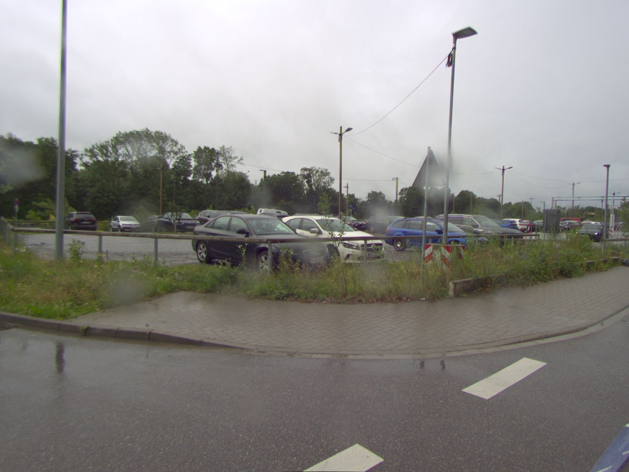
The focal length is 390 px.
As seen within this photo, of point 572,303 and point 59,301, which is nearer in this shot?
point 59,301

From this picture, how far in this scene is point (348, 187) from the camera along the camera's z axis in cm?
6304

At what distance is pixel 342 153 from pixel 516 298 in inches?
1006

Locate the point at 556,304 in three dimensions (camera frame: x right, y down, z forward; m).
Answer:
(4.50, 1.22, 7.16)

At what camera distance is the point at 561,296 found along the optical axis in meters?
7.87

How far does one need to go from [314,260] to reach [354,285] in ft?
3.27

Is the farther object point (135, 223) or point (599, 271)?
point (135, 223)

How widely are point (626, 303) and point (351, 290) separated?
17.7ft

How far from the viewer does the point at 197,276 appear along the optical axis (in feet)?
26.7

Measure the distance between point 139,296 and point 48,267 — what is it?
3.36m

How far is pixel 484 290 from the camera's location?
8039mm

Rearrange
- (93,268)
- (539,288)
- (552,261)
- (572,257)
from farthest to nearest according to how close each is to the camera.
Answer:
(572,257), (552,261), (539,288), (93,268)

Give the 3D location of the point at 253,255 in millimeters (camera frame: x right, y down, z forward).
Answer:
(-1486, 446, 9639)

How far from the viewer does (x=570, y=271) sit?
422 inches

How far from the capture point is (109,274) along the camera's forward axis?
7612mm

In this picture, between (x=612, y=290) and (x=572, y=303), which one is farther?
(x=612, y=290)

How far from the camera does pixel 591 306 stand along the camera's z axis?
277 inches

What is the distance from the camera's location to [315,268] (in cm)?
926

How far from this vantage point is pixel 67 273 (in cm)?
802

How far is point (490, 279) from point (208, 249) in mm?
7343

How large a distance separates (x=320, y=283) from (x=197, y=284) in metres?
2.53

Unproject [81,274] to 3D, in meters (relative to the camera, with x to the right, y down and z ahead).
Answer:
(-4.30, 0.68, 7.34)

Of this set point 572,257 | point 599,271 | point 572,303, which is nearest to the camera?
point 572,303
